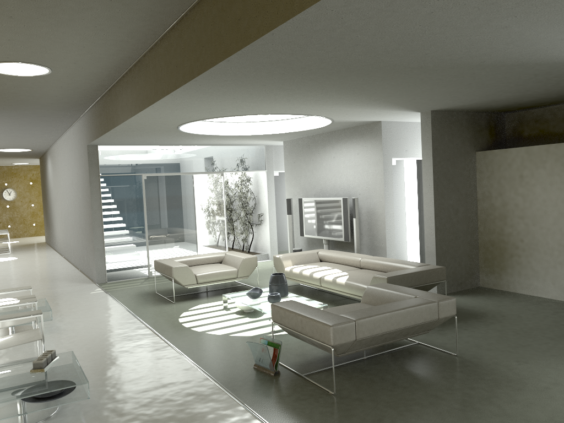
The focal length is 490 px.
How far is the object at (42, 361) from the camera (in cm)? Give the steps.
Opposite edges: (30, 372), (55, 351)
True size ≈ 28.0 cm
Size in the image = √((55 - 30)² + (372 - 351)²) = 33 px
Distance = focal length · true size / size in the image = 490 · 28.0 / 33 = 415.8 cm
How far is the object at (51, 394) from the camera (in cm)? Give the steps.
Opposite edges: (33, 397), (64, 390)
True size ≈ 25.4 cm
Size in the image = √((64 - 33)² + (397 - 390)²) = 32 px
Distance = focal length · true size / size in the image = 490 · 25.4 / 32 = 388.9 cm
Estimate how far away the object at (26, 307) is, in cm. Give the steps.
Opposite edges: (18, 306), (36, 306)
True size ≈ 24.3 cm
Size in the image = 36 - 18 = 18 px
Distance = focal length · true size / size in the image = 490 · 24.3 / 18 = 661.5 cm
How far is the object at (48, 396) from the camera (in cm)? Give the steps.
Opposite edges: (22, 400), (76, 387)
True size ≈ 43.2 cm
Size in the image = √((76 - 22)² + (400 - 387)²) = 56 px
Distance = focal length · true size / size in the image = 490 · 43.2 / 56 = 378.0 cm
